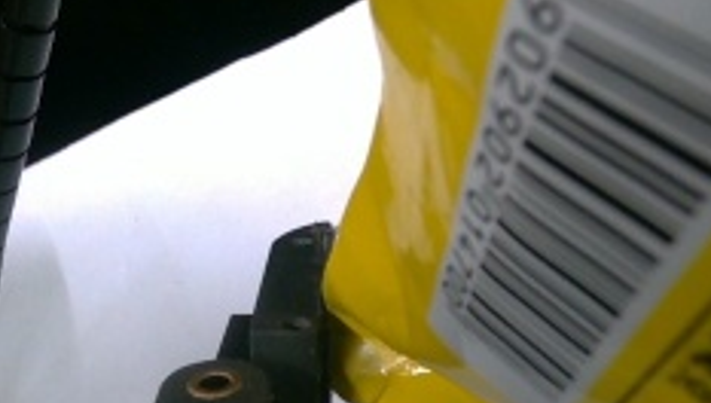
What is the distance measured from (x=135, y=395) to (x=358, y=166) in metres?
0.141

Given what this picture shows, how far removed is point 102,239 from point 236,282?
0.085 m

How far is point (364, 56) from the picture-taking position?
0.379 metres

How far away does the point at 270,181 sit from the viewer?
0.322 metres

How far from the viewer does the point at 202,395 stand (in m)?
0.069

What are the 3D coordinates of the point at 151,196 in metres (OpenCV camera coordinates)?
(-0.104, -0.002, 0.337)

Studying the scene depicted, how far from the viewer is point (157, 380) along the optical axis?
0.831 ft

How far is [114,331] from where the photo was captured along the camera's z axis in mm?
277

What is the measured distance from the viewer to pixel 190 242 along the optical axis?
0.305m

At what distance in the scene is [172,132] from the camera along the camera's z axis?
37.3 cm

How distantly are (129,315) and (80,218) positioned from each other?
0.082 metres

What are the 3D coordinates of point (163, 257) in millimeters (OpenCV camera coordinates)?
(-88, 26, 303)

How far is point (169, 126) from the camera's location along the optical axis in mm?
377

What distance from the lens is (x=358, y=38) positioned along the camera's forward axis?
0.394 m

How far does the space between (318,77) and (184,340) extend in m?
0.174

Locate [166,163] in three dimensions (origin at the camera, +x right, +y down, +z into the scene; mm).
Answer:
(-100, -20, 353)

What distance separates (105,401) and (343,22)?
26.1 centimetres

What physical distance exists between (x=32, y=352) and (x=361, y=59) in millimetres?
225
